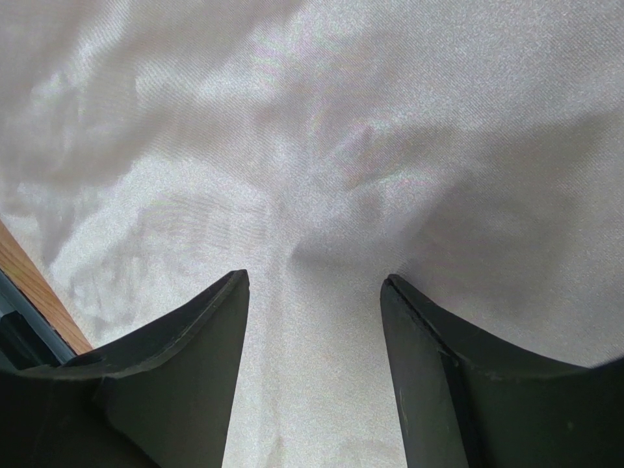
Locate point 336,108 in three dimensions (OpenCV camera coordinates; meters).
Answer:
(0.008, -0.043, 0.143)

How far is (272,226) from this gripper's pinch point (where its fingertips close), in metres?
0.03

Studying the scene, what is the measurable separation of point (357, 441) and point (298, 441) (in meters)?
0.03

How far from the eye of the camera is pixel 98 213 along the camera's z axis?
222 mm

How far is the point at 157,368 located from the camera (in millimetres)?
69

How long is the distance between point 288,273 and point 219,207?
0.04 m

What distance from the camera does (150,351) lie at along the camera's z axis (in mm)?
80

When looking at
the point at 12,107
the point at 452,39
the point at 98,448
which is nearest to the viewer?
the point at 98,448

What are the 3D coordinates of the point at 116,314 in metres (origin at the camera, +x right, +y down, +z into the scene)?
(-0.112, 0.046, 0.241)

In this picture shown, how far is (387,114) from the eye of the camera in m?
0.14

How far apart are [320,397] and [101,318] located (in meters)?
0.15

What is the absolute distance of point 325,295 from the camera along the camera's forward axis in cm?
16.7

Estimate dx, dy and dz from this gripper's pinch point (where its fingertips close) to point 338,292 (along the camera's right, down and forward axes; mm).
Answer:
(9, 6, 14)

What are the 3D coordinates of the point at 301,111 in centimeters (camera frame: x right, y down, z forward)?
(-0.4, -4.4, 15.0)

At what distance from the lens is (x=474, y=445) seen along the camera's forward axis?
0.07m

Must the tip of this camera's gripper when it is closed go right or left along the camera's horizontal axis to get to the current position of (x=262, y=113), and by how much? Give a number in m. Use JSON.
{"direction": "left", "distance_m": 0.020}

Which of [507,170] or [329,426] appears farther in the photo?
[329,426]

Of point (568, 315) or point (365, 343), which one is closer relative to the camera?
point (568, 315)

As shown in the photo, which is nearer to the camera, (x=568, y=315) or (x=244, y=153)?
(x=568, y=315)

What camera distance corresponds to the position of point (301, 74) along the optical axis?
146 millimetres

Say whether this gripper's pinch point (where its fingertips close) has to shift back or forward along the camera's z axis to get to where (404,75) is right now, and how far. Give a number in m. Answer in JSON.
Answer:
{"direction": "back", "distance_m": 0.020}

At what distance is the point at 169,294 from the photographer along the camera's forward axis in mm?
213

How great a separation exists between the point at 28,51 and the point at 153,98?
0.297ft

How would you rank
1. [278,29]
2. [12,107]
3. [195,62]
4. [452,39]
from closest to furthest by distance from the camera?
[452,39] < [278,29] < [195,62] < [12,107]

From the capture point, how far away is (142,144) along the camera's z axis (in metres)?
0.19

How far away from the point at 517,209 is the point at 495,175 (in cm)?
1.2

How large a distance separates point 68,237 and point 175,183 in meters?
0.10
